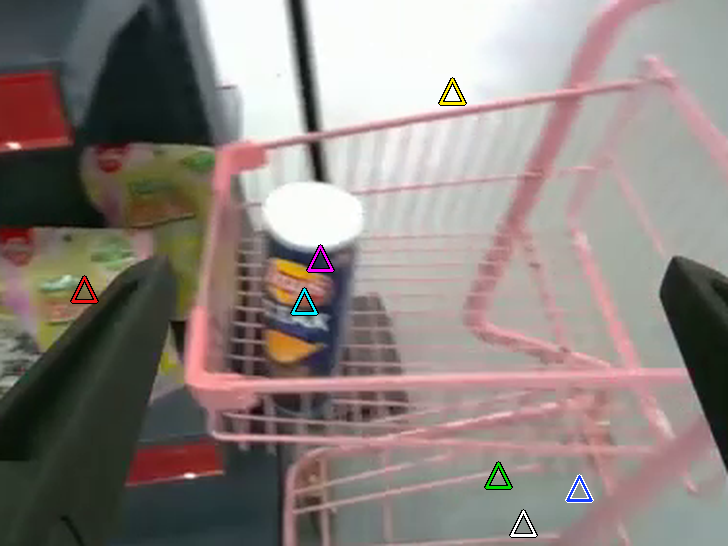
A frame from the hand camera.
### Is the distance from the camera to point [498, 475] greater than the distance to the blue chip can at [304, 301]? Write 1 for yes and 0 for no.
1

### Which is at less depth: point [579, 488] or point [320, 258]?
point [320, 258]

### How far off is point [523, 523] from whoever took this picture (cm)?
109.5

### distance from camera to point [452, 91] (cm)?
210.9

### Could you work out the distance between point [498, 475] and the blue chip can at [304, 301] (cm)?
81.6

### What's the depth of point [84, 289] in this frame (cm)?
60.3

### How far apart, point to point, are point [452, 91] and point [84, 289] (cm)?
171.8

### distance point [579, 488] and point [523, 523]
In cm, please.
12.8

